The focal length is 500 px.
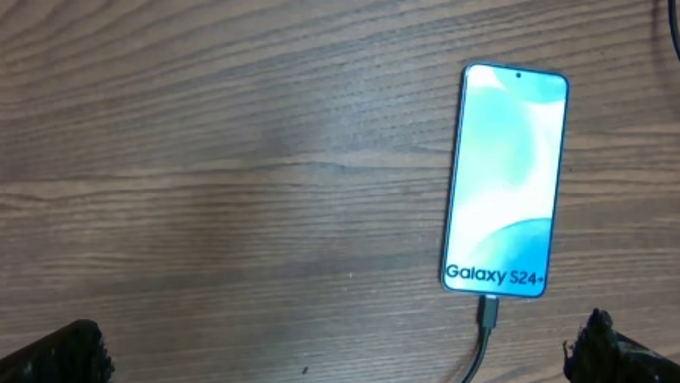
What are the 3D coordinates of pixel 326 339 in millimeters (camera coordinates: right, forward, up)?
(-9, 341, -101)

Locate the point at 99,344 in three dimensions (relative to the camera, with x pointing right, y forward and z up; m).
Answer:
(-0.046, 0.097, -0.030)

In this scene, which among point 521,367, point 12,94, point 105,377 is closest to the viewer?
point 105,377

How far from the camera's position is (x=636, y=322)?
360mm

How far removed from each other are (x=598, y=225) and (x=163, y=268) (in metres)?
0.306

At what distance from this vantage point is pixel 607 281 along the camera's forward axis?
35.7cm

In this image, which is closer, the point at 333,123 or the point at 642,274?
the point at 333,123

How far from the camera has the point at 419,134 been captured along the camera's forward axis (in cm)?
34.0

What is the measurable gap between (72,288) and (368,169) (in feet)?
0.690

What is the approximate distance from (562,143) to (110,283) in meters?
0.320

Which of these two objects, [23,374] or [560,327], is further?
[560,327]

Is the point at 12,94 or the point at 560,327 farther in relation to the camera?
the point at 560,327

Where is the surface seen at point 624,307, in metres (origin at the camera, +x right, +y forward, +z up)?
(0.208, 0.359, -0.085)

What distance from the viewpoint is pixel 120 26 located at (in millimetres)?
322

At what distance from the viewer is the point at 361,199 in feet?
1.113

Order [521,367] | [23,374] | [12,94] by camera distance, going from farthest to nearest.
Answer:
[521,367], [12,94], [23,374]

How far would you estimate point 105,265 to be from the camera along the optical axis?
327 mm

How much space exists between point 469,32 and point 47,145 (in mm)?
292

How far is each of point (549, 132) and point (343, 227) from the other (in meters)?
0.158

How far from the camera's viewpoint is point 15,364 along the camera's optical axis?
75 millimetres

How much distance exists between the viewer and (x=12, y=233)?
322 mm

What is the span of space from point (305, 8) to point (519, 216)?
0.204 metres

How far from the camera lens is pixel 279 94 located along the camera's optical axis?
331 millimetres
